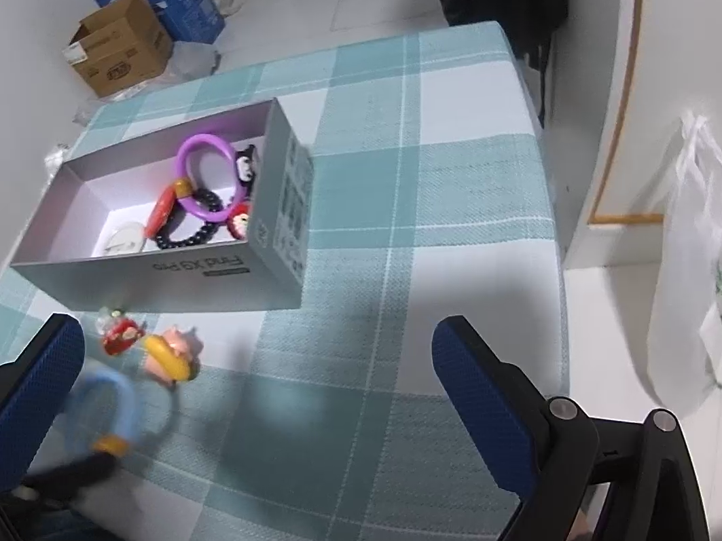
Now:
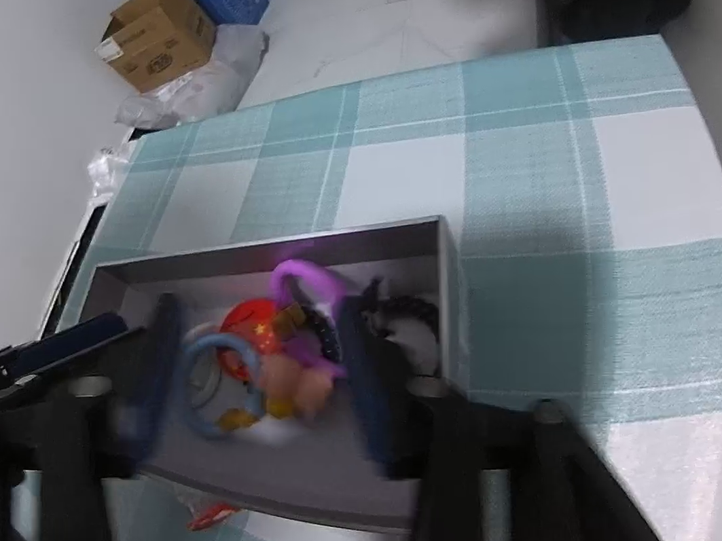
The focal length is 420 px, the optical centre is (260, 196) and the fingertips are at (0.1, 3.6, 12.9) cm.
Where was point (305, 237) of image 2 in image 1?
[198, 118]
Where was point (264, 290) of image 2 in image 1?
[176, 176]
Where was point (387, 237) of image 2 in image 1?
[245, 116]
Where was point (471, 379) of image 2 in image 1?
[312, 223]
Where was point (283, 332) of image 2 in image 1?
[180, 192]
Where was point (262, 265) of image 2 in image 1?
[173, 148]
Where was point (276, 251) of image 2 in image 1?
[181, 132]
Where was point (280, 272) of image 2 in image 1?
[183, 148]
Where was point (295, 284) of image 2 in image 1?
[194, 161]
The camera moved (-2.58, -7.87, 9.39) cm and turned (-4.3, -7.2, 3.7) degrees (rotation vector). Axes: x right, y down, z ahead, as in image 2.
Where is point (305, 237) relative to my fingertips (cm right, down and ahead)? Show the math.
Same point in image 1: (198, 118)
Lens distortion: small
Without the rotation = (198, 118) rotated by (4.3, 7.2, -3.7) degrees = (245, 88)
Parallax in y = 88 - 237 = -149 px
Pixels from centre = 88 - 196 = -108 px
Depth = (focal length * move down - pixels from centre * move ahead) / parallax = (420 * (-7.87) - (-108) * 9.39) / (-149) = (-3305.4 - (-1014.12)) / (-149) = -2291.28 / (-149) = 15.4 cm
Right of the camera = (x - centre x) * depth / focal length = (305 - 260) * 15.4 / 420 = 1.6 cm
Down from the camera = (y - centre y) * depth / focal length = (237 - 196) * 15.4 / 420 = 1.5 cm
Offset = (right, down, depth) - fingertips = (1.6, 1.5, 15.4) - (0.1, 3.6, 12.9) = (1.5, -2.1, 2.5) cm
Between the fingers? no
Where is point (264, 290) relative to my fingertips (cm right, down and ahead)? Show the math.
Same point in image 1: (176, 176)
Lens distortion: small
Without the rotation = (176, 176) rotated by (4.3, 7.2, -3.7) degrees = (227, 149)
Parallax in y = 149 - 290 = -141 px
Pixels from centre = 149 - 196 = -47 px
Depth = (focal length * move down - pixels from centre * move ahead) / parallax = (420 * (-7.87) - (-47) * 9.39) / (-141) = (-3305.4 - (-441.33)) / (-141) = -2864.07 / (-141) = 20.3 cm
Right of the camera = (x - centre x) * depth / focal length = (264 - 260) * 20.3 / 420 = 0.2 cm
Down from the camera = (y - centre y) * depth / focal length = (290 - 196) * 20.3 / 420 = 4.5 cm
Offset = (right, down, depth) - fingertips = (0.2, 4.5, 20.3) - (0.1, 3.6, 12.9) = (0.1, 0.9, 7.4) cm
Between the fingers? no
